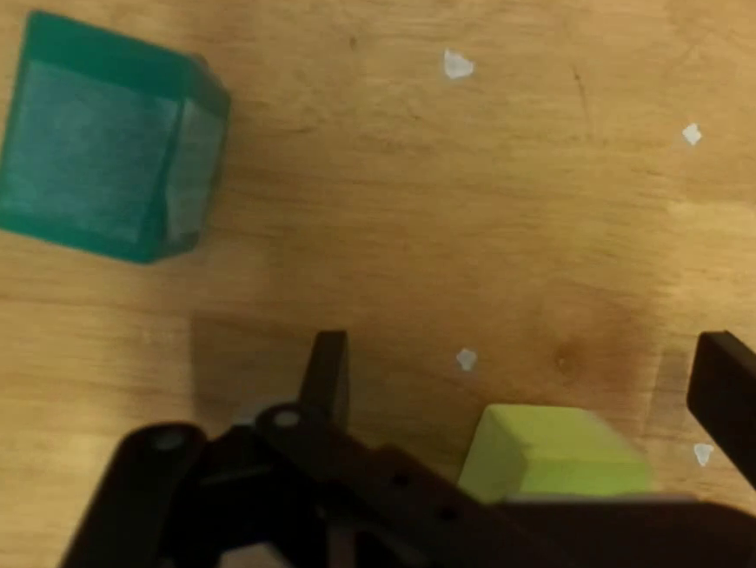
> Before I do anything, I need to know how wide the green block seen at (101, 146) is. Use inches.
Probably around 1.7 in.
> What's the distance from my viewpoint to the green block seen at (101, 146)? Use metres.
Its depth is about 0.114 m.
